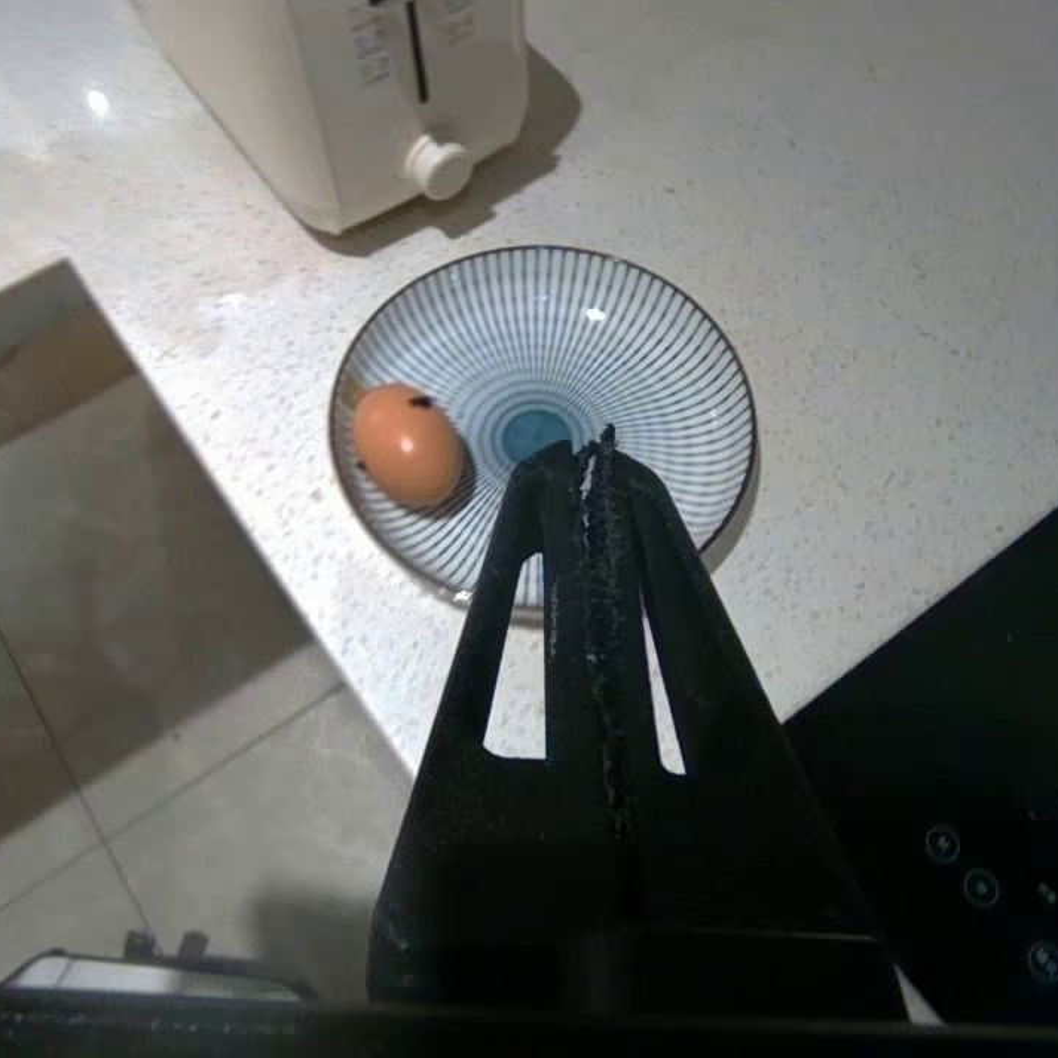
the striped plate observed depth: 450 mm
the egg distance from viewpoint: 388 mm
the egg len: 55 mm
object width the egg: 38 mm
